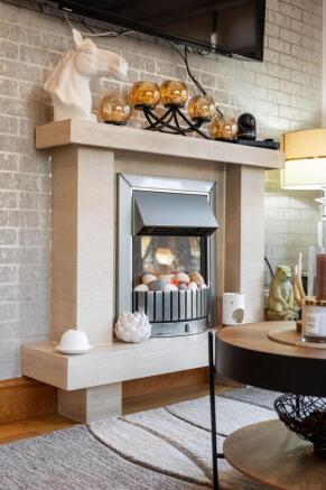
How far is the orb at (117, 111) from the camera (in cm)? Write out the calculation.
Opposite edges: (116, 93), (116, 125)
Real span ≈ 11.6 cm
Span in the image = 125 − 93 = 32 px
Focal length ≈ 610 px
Distance = focal length × real span ÷ span in the image = 610 × 11.6 ÷ 32 = 221.1 cm
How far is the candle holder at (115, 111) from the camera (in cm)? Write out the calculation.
Opposite edges: (115, 93), (115, 124)
Real span ≈ 11.6 cm
Span in the image = 124 − 93 = 31 px
Distance = focal length × real span ÷ span in the image = 610 × 11.6 ÷ 31 = 228.3 cm
